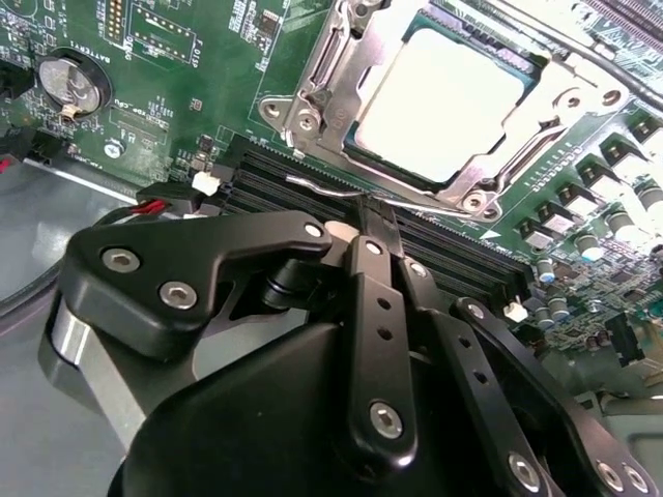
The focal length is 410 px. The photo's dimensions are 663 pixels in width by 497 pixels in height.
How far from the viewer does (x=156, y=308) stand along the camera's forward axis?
69mm

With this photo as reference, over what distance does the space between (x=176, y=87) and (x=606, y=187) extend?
155mm

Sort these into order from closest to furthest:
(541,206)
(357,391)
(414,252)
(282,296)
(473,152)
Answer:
(357,391) → (282,296) → (473,152) → (541,206) → (414,252)

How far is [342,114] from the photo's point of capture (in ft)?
0.438

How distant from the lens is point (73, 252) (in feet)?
0.234

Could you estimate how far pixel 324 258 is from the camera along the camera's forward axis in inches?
4.53

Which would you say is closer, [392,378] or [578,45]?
[392,378]

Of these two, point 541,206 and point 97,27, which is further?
point 541,206

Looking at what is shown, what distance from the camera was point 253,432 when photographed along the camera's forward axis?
6.1cm

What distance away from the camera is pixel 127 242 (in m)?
0.078

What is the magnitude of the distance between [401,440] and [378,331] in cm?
2.6

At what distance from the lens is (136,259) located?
0.076m

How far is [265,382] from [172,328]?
18 millimetres

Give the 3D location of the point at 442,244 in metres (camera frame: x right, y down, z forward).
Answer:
(0.049, -0.001, 0.178)

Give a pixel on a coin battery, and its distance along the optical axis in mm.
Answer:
[74,82], 138 mm

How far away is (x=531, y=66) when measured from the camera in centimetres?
11.9

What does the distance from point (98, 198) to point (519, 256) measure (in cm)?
18.3

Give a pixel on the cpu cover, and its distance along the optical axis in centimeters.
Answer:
(496, 166), 14.3 centimeters

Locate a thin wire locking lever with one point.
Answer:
(299,181)

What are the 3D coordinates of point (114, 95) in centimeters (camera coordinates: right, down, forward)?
(-7.8, -5.5, 14.7)
